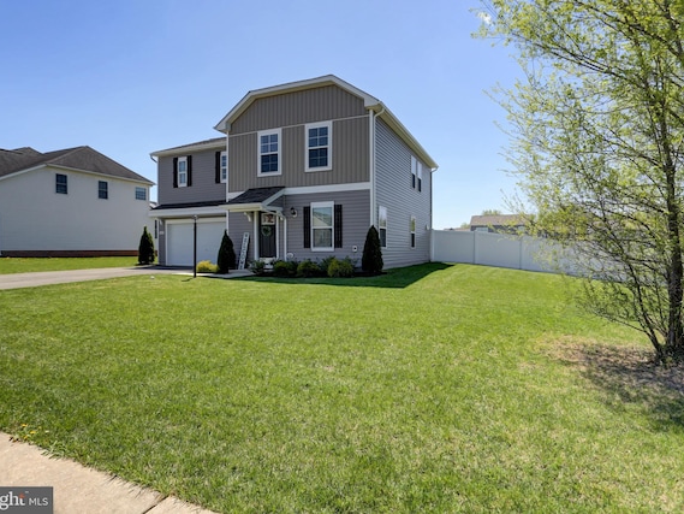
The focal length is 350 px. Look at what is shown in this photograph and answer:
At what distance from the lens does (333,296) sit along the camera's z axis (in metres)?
7.98

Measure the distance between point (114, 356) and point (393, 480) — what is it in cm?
340

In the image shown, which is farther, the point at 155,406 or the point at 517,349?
the point at 517,349

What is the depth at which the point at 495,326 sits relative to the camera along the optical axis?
5347 millimetres

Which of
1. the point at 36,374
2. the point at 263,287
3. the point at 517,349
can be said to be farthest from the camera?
the point at 263,287

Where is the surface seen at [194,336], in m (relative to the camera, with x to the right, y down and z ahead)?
(-1.94, 1.04, 4.73)

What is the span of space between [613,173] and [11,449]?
5.48 meters

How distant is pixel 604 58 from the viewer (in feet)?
12.0

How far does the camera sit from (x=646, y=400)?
296 cm

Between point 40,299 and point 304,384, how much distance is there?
6993mm

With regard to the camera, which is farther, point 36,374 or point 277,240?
point 277,240

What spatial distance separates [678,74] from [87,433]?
6047 millimetres

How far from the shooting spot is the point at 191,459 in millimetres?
2088

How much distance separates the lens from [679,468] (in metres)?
1.99

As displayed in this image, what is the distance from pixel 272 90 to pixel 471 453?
46.2 feet

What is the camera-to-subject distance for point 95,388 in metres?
3.11

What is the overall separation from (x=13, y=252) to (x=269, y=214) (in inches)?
718

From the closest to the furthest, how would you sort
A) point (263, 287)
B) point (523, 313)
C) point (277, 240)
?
point (523, 313), point (263, 287), point (277, 240)

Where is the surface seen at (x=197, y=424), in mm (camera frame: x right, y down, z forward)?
(-996, 1157, 2496)

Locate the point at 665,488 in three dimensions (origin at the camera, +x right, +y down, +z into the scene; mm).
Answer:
(1723, 1228, 1826)

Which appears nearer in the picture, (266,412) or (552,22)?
(266,412)

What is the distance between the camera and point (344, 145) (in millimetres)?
12738

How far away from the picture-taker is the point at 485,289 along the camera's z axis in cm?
957
